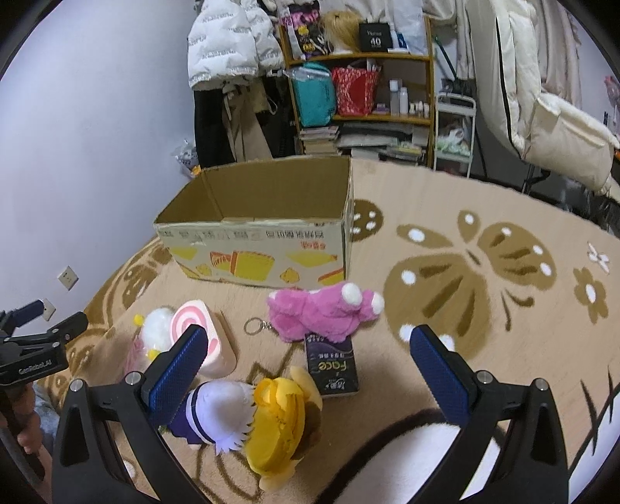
Prompt: Please compare the spot at (439, 367) and the spot at (154, 301) and say which is nearer to the camera. Answer in JSON.
Response: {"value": "spot at (439, 367)"}

Prompt: Please compare the spot at (266, 63) and the spot at (354, 218) and say which is nearer to the camera. Answer in JSON.
Response: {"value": "spot at (354, 218)"}

Prompt: How far away from the viewer does the spot at (293, 201) sit (cm)? Answer in JSON.
Response: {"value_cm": 37.2}

